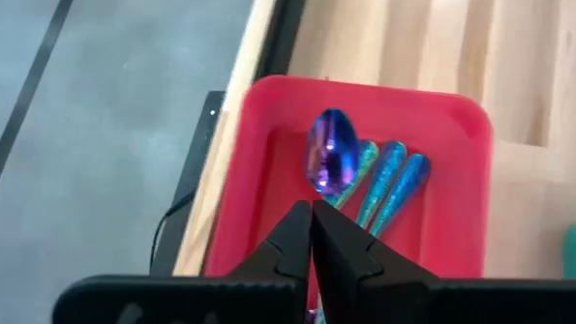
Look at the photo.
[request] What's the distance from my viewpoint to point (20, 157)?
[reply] 1287 mm.
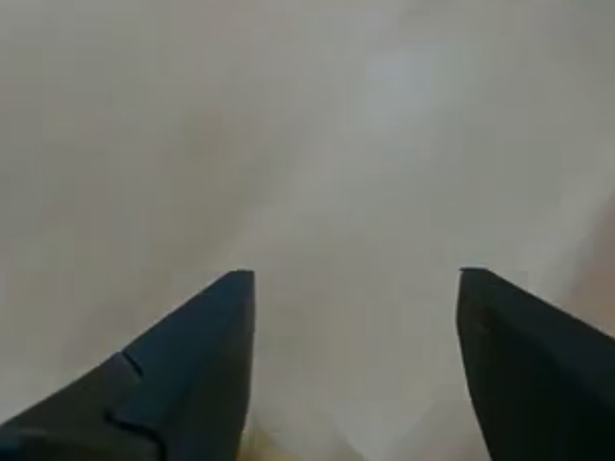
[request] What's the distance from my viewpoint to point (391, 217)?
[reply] 153 mm.
